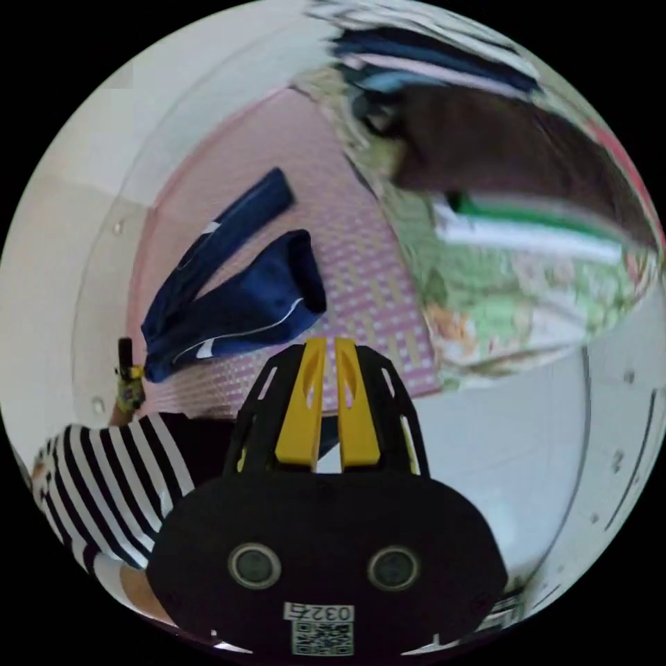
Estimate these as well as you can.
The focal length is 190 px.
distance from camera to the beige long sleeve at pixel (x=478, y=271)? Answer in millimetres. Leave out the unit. Not in frame.
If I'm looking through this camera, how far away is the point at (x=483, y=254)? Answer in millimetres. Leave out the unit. 195
